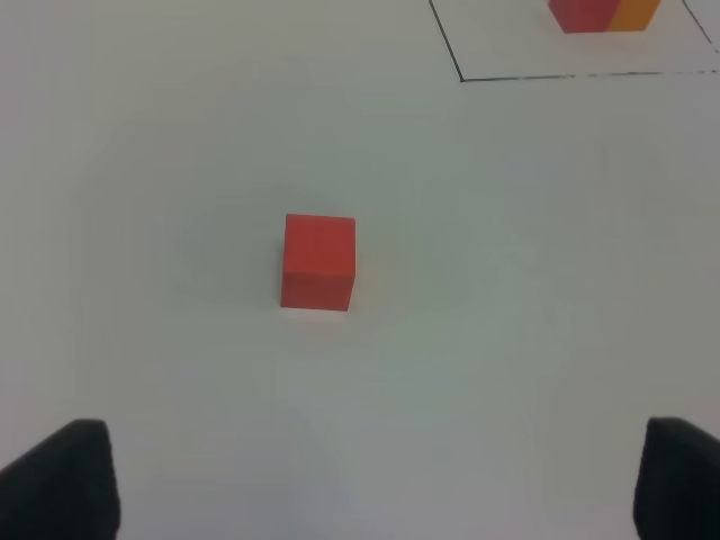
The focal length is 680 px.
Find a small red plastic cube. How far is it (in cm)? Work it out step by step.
Pixel: (318, 261)
Edge pixels: (316, 309), (322, 216)
Apparent size = sqrt((322 - 316)**2 + (309 - 216)**2) = 93 px
True size ~ 5.4 cm
Distance from the camera = focal length * true size / apparent size = 680 * 5.4 / 93 = 39.5 cm
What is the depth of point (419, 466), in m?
0.36
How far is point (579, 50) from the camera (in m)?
0.58
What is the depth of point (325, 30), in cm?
54.8
